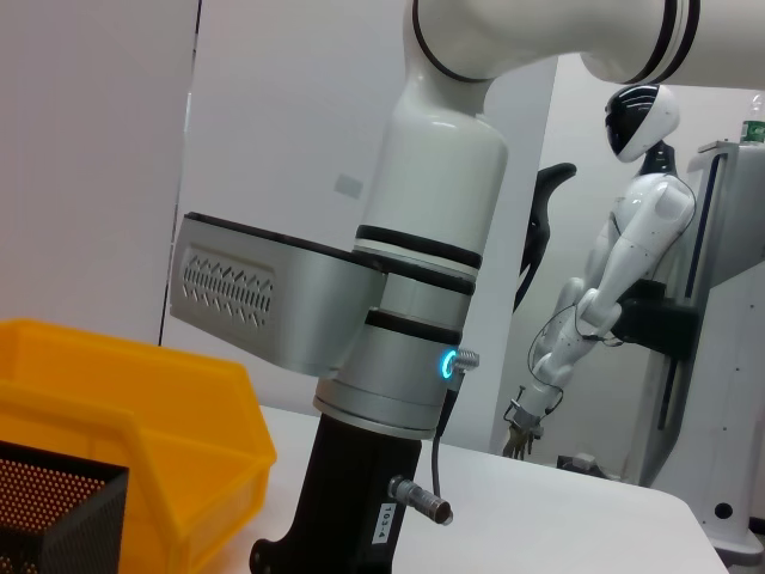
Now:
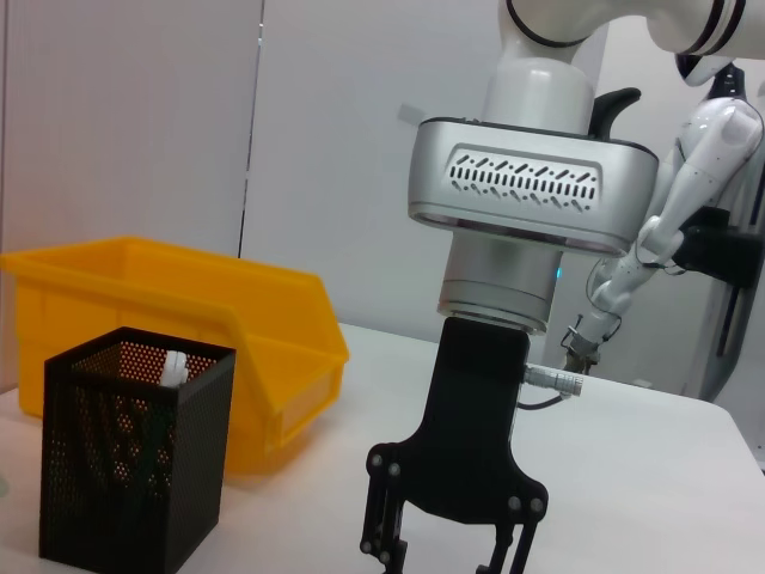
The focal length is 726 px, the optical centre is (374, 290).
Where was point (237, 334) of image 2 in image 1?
[136, 444]
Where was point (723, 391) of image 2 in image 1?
[667, 464]
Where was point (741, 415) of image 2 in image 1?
[685, 490]
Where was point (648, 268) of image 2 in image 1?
[588, 340]
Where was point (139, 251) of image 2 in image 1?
[34, 336]
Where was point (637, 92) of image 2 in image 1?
[573, 168]
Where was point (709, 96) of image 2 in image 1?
[641, 172]
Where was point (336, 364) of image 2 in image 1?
[261, 467]
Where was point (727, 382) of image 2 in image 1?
[670, 455]
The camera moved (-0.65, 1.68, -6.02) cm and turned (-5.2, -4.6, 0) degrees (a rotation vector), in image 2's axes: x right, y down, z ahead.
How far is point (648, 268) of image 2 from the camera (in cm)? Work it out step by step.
Same point in image 1: (588, 340)
Lens distortion: small
Corrected for the turn = (588, 340) rotated by (5.2, 4.6, 0) degrees = (653, 274)
Disparity in y = 274 - 268 = 6 px, too small to triangulate
Depth ≈ 189.8 cm
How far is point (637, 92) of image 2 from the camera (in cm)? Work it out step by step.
Same point in image 1: (573, 168)
Lens distortion: small
Corrected for the turn = (573, 168) rotated by (5.2, 4.6, 0) degrees = (642, 95)
Disparity in x = 642 - 637 = 5 px, too small to triangulate
Depth ≈ 202.8 cm
